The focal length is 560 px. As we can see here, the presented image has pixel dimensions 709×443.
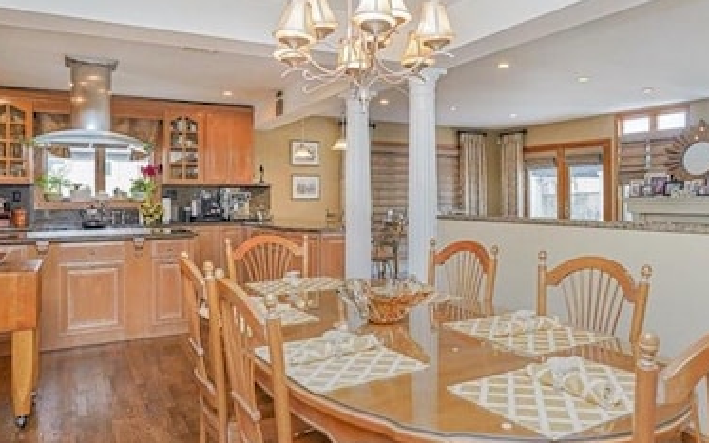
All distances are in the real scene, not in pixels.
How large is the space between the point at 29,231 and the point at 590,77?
590 cm

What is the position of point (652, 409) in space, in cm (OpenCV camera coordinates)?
(54, 33, 99)

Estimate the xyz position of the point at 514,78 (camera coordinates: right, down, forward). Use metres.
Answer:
(1.63, -1.45, 5.43)

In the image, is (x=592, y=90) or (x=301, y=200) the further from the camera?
(x=301, y=200)

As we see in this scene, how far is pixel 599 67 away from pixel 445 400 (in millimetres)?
4422

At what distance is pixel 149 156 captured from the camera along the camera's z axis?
672 centimetres

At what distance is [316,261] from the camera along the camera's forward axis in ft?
18.5

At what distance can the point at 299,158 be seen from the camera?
805cm

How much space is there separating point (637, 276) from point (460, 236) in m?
1.50

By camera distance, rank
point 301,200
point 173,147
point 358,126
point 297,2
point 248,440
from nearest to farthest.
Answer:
point 248,440 → point 297,2 → point 358,126 → point 173,147 → point 301,200

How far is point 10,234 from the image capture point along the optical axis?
18.9 ft

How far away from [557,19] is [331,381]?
84.4 inches

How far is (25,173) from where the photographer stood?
6.26m

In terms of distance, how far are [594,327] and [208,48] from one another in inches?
106

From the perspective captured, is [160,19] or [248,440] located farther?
[160,19]

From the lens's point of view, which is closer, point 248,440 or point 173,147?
point 248,440

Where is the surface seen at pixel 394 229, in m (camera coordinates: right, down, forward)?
(0.52, 0.08, 7.04)

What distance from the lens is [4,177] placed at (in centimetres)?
618

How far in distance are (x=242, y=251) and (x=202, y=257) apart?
342cm

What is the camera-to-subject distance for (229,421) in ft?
7.00

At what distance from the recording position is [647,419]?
3.26ft

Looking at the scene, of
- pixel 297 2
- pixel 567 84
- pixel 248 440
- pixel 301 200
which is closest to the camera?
pixel 248 440

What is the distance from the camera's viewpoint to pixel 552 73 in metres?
5.15
